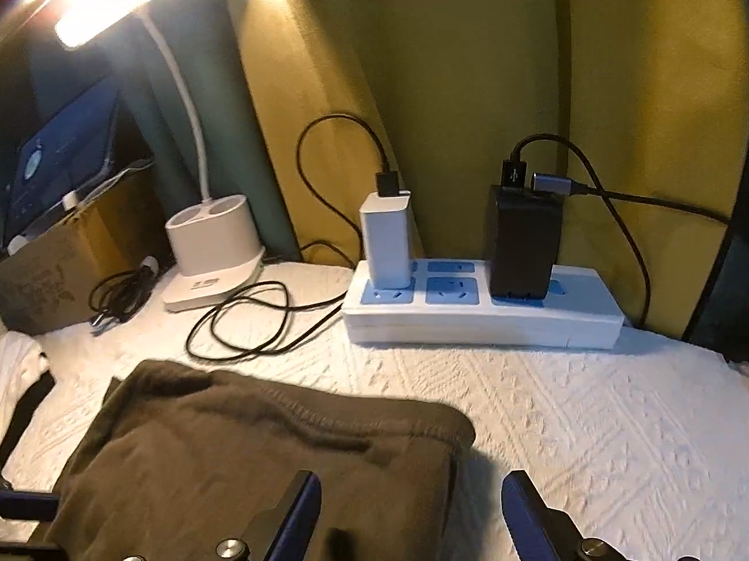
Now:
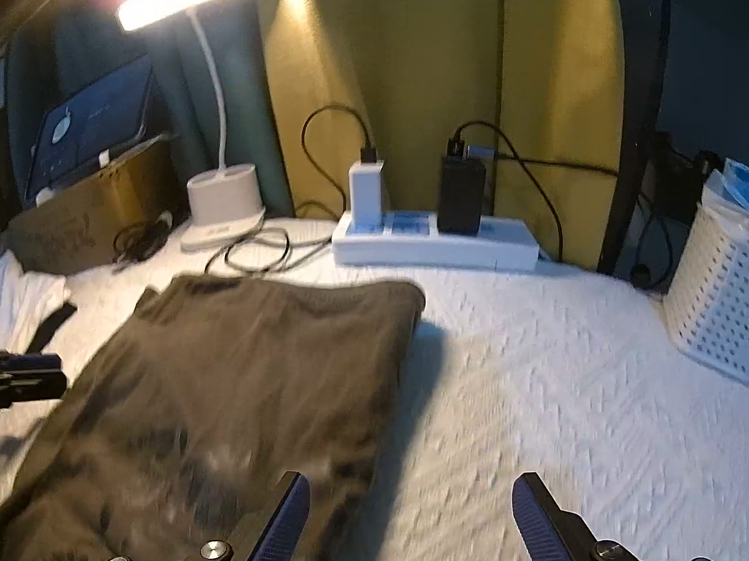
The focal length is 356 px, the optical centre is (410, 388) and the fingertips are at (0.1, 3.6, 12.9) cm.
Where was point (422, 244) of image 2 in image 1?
[468, 317]
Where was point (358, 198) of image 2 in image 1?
[376, 248]
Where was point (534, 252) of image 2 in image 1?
[618, 325]
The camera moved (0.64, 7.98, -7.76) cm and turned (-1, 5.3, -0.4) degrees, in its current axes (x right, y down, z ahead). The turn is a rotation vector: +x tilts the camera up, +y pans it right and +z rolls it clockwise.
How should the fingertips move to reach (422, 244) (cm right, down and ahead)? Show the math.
Match in image 1: (468, 317)
Lens distortion: too large to triangulate
Depth by eye ~ 29.4 cm
Right of the camera ~ 1.0 cm
Down from the camera ~ -12.7 cm
From the fingertips = (right, down, depth) - fingertips = (1.0, -12.7, 29.4) - (0.1, 3.6, 12.9) = (0.9, -16.3, 16.5) cm
Between the fingers? no
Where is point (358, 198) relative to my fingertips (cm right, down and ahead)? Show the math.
Match in image 1: (376, 248)
Lens distortion: too large to triangulate
Depth by eye ~ 28.5 cm
Right of the camera ~ -4.6 cm
Down from the camera ~ -17.1 cm
From the fingertips = (right, down, depth) - fingertips = (-4.6, -17.1, 28.5) - (0.1, 3.6, 12.9) = (-4.7, -20.7, 15.6) cm
Between the fingers? no
